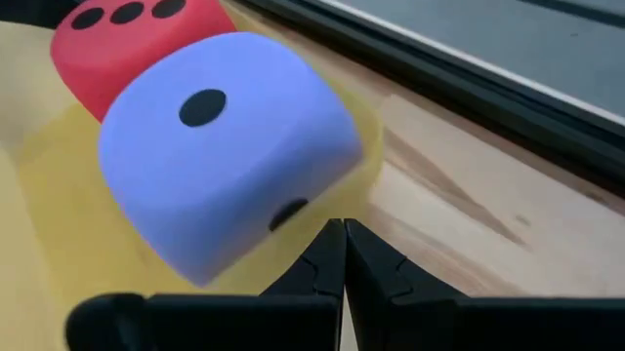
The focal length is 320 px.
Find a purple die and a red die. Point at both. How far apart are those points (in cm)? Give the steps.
Purple die: at (229, 137), depth ≈ 10.0 cm
Red die: at (115, 34), depth ≈ 14.8 cm
Difference across the image ≈ 8.6 cm
Depth difference = 14.8 − 10.0 = 4.8 cm
Total distance = √(difference across the image² + depth difference²) = √(8.6² + 4.8²) = 9.8 cm
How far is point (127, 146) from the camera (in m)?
0.106
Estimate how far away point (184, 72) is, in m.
0.119
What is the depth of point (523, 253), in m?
0.141
